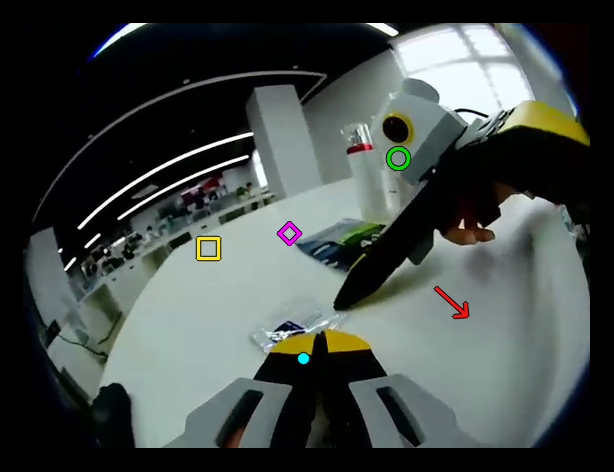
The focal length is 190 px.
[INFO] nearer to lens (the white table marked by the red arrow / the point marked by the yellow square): The white table marked by the red arrow
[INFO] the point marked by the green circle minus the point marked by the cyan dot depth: 2.5 inches
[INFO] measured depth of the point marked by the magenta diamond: 15.2 inches
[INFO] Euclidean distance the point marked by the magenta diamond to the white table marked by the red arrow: 13.5 inches
